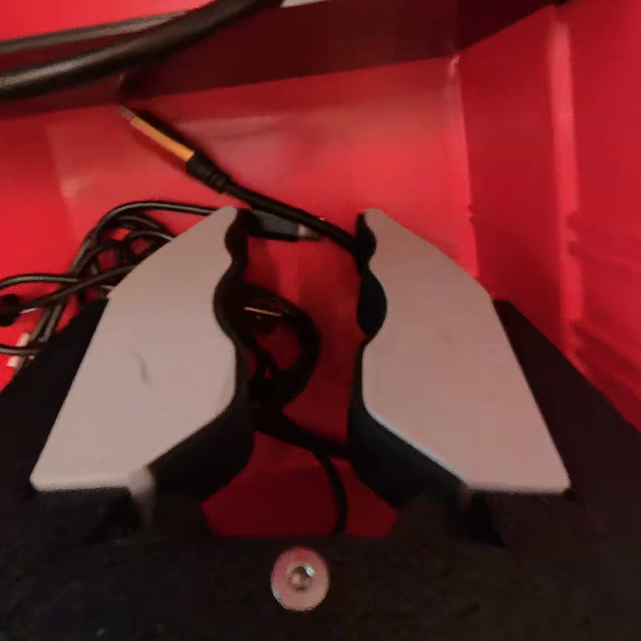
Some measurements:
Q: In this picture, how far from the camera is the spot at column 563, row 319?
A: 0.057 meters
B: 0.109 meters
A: B
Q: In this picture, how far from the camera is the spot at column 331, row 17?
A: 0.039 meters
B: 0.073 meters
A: B
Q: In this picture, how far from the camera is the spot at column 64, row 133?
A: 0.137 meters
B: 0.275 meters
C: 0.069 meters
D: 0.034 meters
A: A
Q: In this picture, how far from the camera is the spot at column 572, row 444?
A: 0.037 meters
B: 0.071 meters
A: B
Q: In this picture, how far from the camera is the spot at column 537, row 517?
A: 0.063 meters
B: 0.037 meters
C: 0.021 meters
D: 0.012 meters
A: A
